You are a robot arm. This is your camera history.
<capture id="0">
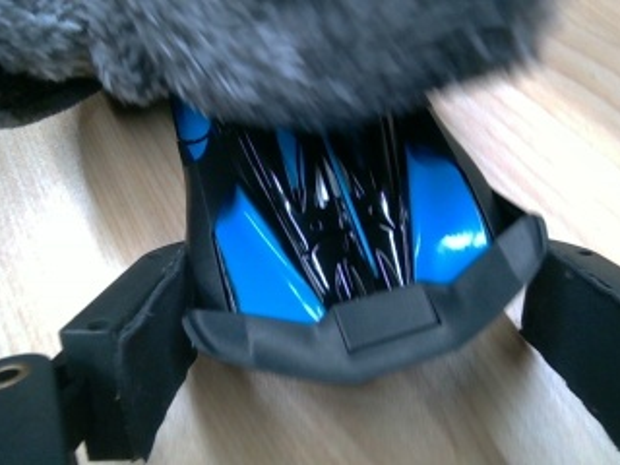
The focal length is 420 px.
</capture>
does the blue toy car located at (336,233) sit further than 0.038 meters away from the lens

Yes

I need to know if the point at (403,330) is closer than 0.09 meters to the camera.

Yes

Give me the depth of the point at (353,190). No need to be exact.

0.08 meters

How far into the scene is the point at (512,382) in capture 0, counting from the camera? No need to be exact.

0.10 meters

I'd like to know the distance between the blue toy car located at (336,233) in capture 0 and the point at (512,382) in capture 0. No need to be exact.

0.06 meters

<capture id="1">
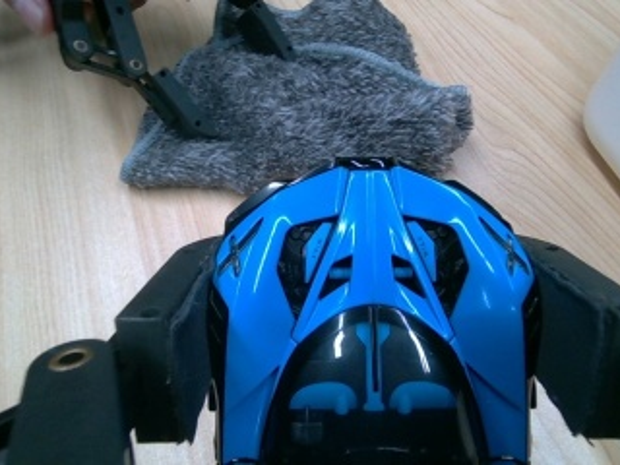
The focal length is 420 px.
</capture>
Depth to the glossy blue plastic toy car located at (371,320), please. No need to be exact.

0.07 meters

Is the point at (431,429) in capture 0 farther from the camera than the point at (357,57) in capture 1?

No

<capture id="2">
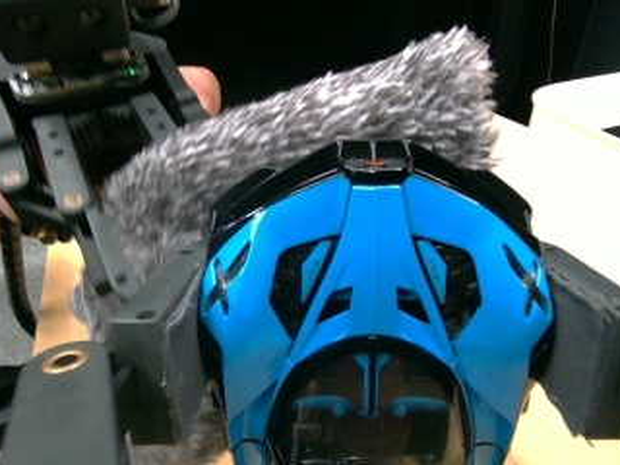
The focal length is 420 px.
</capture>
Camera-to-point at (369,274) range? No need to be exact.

0.07 meters

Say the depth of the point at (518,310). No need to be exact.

0.07 meters

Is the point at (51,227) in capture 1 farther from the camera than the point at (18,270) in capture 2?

No

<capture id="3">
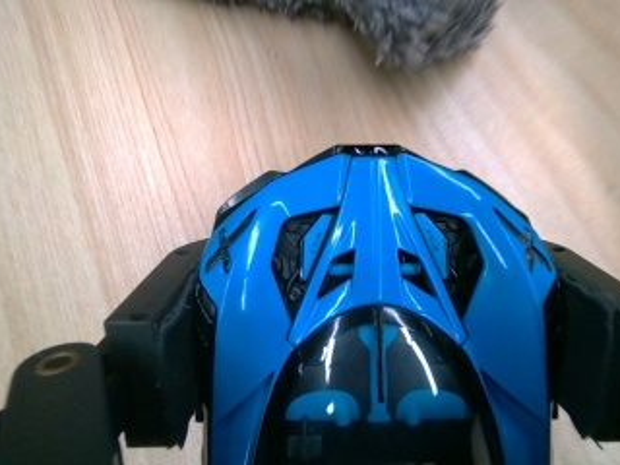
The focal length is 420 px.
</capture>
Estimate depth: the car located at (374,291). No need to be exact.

0.07 meters

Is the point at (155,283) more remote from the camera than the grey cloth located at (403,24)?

No

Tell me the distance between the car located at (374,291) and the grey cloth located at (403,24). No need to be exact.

0.09 meters

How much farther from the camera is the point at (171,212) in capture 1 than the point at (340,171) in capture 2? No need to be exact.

0.14 meters

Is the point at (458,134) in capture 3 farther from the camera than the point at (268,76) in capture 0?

Yes

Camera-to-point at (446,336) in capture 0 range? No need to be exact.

0.06 meters

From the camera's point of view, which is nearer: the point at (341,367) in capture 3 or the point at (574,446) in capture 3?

The point at (341,367) in capture 3

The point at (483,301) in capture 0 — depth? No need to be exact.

0.07 meters

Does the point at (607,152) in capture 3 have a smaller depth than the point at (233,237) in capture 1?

No

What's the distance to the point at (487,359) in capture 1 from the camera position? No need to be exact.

0.07 meters

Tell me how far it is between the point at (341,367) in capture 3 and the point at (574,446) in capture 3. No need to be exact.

0.07 meters

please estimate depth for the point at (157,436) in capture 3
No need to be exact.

0.07 meters

